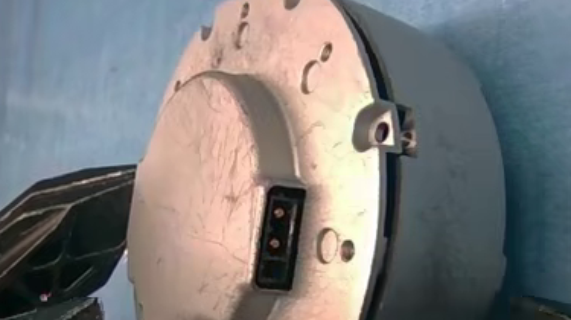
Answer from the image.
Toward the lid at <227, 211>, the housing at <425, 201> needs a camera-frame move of 3 centimetres left, 0 centimetres down and 1 centimetre forward.
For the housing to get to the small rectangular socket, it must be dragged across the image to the left.
